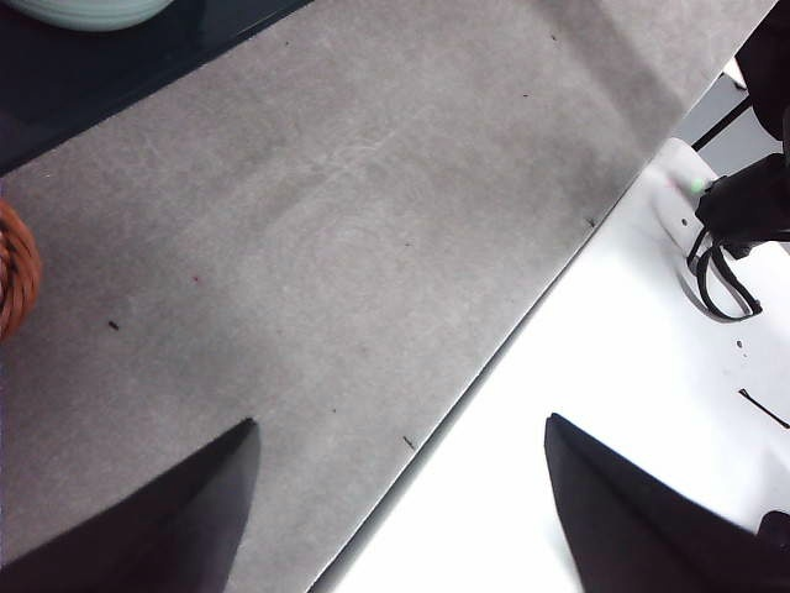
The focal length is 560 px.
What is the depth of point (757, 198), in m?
0.438
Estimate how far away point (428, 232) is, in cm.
34.9
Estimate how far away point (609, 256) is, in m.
0.413
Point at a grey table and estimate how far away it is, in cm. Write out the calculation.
Location: (346, 235)
Opposite edges: (158, 91), (490, 356)
Size in pixels = sqrt((490 - 158)^2 + (356 - 91)^2) = 425 px
True size: about 23.8 cm
Distance from the camera = focal length * true size / size in pixels = 560 * 23.8 / 425 = 31.4 cm
